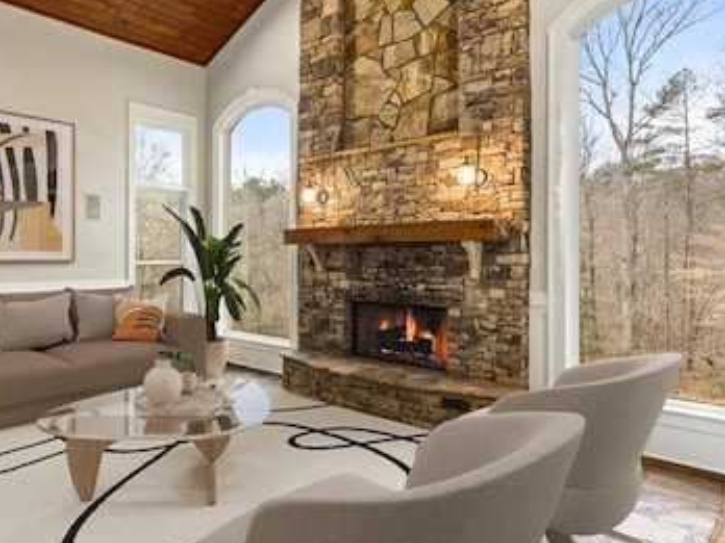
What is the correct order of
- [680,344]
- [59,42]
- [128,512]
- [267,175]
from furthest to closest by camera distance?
[267,175] > [59,42] > [680,344] > [128,512]

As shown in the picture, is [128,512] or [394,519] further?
[128,512]

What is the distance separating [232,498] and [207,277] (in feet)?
9.25

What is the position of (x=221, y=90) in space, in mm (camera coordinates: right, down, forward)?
(-1619, -2056, 6166)

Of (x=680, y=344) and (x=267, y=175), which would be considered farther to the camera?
(x=267, y=175)

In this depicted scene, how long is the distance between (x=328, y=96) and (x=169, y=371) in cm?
330

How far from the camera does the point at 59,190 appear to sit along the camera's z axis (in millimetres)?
4819

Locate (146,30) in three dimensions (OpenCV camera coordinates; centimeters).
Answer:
(-222, -248, 541)

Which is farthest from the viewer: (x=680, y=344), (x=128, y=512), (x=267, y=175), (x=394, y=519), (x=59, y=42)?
(x=267, y=175)

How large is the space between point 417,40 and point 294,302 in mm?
2576

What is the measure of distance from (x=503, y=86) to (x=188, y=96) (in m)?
3.51

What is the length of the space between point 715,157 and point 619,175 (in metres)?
0.50

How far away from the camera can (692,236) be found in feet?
13.0

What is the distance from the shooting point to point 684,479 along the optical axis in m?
3.65

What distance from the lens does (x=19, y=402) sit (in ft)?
11.4

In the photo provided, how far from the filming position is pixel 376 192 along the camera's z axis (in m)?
4.94

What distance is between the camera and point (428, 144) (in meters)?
4.70

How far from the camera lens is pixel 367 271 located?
5.02 meters

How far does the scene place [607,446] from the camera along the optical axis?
83.9 inches

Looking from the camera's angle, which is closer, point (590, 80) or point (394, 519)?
point (394, 519)

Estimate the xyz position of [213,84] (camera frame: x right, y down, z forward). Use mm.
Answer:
(-1739, -2162, 6246)

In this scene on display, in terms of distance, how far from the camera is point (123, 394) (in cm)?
307

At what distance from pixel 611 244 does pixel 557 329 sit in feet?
2.19
